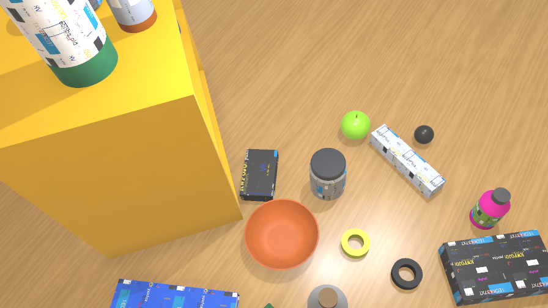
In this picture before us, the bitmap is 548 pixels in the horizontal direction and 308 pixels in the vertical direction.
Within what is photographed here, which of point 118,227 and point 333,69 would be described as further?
point 333,69

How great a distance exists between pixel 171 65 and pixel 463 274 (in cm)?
62.0

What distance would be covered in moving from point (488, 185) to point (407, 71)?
13.87 inches

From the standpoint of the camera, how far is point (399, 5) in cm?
120.9

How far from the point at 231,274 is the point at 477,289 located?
459 millimetres

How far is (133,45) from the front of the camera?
0.61 m

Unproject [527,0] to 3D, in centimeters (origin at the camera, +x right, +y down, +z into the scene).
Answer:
(70.2, -42.6, 117.4)

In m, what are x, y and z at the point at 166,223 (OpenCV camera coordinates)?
(-0.211, 0.136, 0.829)

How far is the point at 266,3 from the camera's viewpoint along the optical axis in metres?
1.27

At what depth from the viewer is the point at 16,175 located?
587mm

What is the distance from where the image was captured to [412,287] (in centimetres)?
79.1

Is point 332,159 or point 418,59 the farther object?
point 418,59

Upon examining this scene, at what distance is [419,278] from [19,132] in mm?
701

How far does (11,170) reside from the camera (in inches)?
22.72

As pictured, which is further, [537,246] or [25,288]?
[25,288]

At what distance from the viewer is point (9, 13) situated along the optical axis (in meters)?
0.48

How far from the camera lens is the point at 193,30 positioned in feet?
4.05
